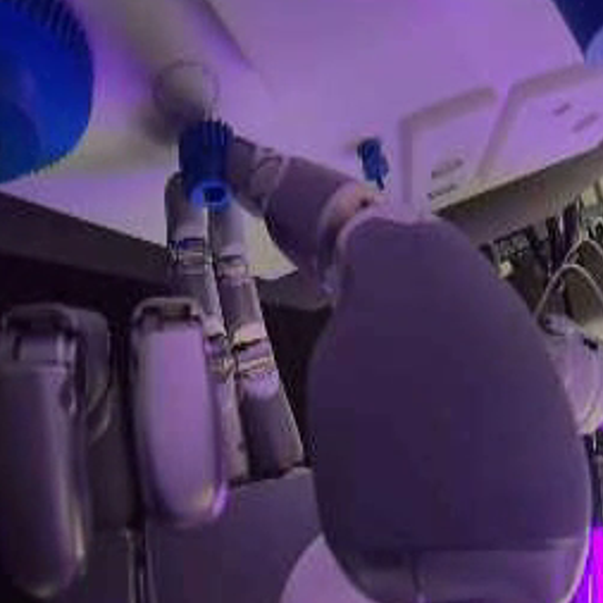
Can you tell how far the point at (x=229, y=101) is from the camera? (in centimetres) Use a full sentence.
Along the camera's viewing axis, the point at (x=229, y=101) is 10.8 cm out.
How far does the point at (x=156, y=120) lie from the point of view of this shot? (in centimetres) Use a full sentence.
From where the picture was taken, the point at (x=156, y=120) is about 10.4 cm away.
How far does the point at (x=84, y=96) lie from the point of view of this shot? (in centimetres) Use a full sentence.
The depth of the point at (x=84, y=96) is 6.9 cm.
